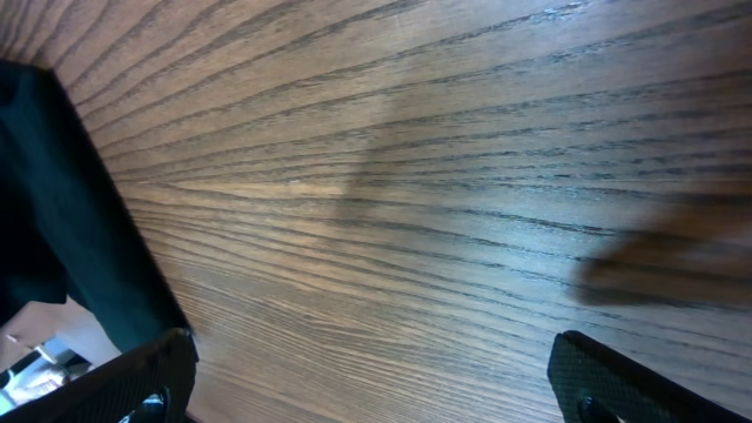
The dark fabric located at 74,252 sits 248 mm from the gripper's fingertips.
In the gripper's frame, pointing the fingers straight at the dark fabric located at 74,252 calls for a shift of 197 mm left and 57 mm down.
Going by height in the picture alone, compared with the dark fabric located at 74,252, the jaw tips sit lower.
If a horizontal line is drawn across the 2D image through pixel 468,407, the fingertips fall above it.
